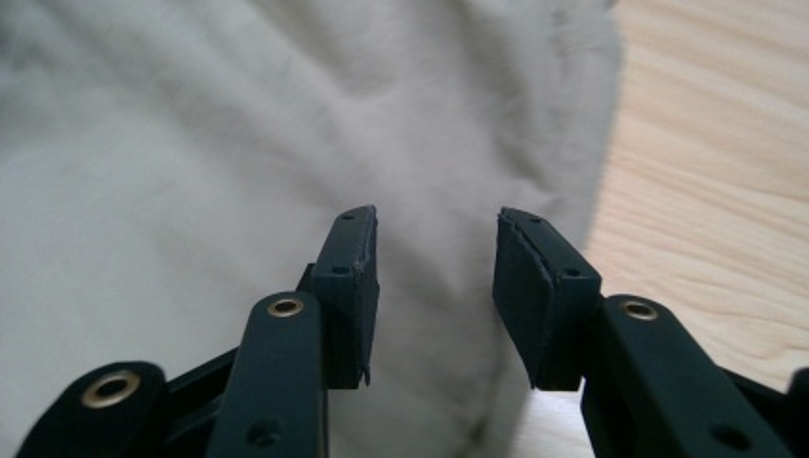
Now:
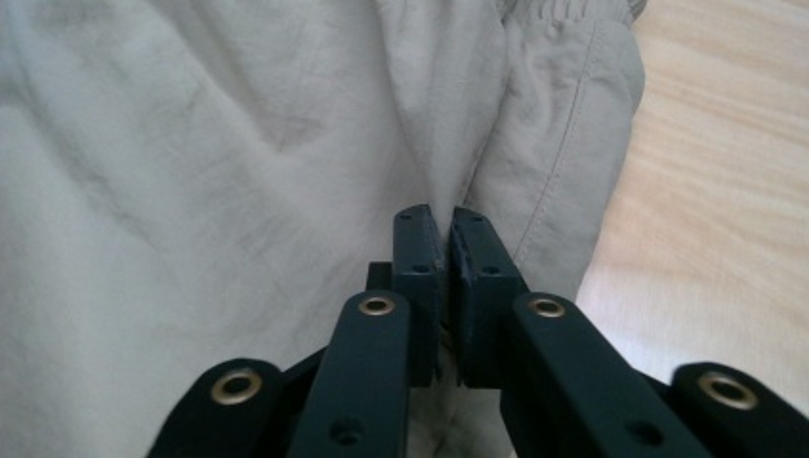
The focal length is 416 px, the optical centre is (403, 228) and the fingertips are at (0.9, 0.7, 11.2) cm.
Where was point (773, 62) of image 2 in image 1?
[701, 130]
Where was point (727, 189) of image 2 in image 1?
[660, 252]
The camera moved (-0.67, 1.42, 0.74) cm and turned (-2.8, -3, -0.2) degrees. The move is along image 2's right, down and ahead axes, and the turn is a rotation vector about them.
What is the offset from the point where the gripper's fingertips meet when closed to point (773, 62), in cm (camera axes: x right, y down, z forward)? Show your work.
Match in image 1: (701, 130)
Lens distortion: small
With the camera's turn undone = (701, 130) rotated by (2.8, 3, 0.2) degrees = (740, 105)
Shift in y = 105 - 62 = 43 px
Pixels from centre = 105 - 228 = -123 px
Depth = (focal length * move down - pixels from centre * move ahead) / shift = (416 * 1.42 - (-123) * 0.74) / 43 = (590.72 - (-91.02)) / 43 = 681.74 / 43 = 15.9 cm
Right of the camera ~ 14.3 cm
Down from the camera ~ -6.4 cm
From the fingertips = (right, down, depth) - fingertips = (14.3, -6.4, 15.9) - (0.9, 0.7, 11.2) = (13.4, -7.1, 4.7) cm
Would the fingertips close on that exact spot? no
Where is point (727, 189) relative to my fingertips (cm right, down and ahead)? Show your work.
Match in image 1: (660, 252)
Lens distortion: small
With the camera's turn undone = (660, 252) rotated by (2.8, 3, 0.2) degrees = (691, 233)
Shift in y = 233 - 189 = 44 px
Pixels from centre = 233 - 228 = 5 px
Depth = (focal length * move down - pixels from centre * move ahead) / shift = (416 * 1.42 - 5 * 0.74) / 44 = (590.72 - 3.7) / 44 = 587.02 / 44 = 13.3 cm
Right of the camera ~ 10.5 cm
Down from the camera ~ -1.3 cm
From the fingertips = (right, down, depth) - fingertips = (10.5, -1.3, 13.3) - (0.9, 0.7, 11.2) = (9.6, -2.0, 2.1) cm
Would the fingertips close on that exact spot? no
